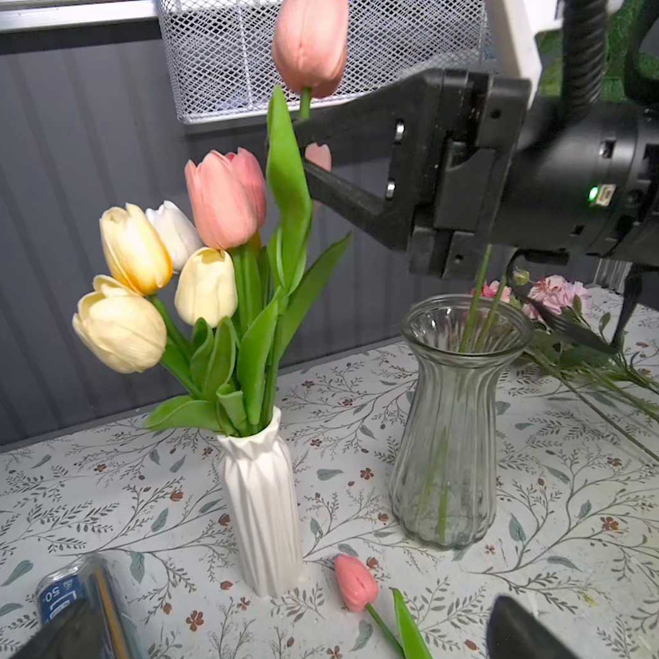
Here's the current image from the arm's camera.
Starting from the current fingertip position, how should the arm move in the gripper frame to reach the pink tulip?

right by 0.9 cm, up by 12.5 cm, forward by 16.0 cm

Robot, is the white vase among yellow tulips under 20 cm from your finger tips?

no

